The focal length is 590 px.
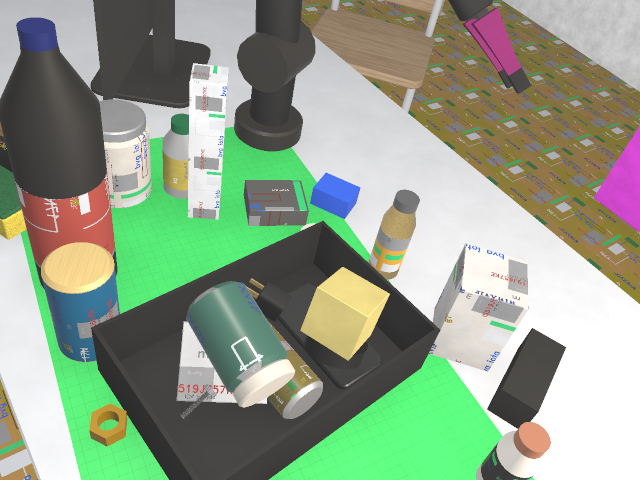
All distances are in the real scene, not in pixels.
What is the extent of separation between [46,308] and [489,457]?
0.503 m

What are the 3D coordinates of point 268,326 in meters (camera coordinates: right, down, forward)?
(-0.049, 0.082, 0.564)

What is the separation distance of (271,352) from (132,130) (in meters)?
0.354

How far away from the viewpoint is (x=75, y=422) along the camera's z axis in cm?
58.3

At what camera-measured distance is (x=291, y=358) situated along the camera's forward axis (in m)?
0.612

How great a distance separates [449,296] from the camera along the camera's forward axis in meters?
0.686

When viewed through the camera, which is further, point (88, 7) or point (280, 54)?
point (88, 7)

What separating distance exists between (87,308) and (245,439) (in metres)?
0.202

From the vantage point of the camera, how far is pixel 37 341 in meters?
0.640

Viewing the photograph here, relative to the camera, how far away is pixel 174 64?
1.068 meters

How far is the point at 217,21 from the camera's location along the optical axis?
4.054ft

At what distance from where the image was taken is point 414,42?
222.1cm

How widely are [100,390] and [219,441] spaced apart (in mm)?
136

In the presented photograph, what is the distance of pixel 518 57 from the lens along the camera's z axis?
11.069 feet

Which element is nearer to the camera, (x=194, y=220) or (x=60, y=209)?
(x=60, y=209)

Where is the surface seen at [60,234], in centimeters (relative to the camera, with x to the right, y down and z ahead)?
(-26.7, -0.6, 61.0)

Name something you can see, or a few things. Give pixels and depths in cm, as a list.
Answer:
- jar [239,342]: 53.8 cm
- box [275,203]: 81.6 cm
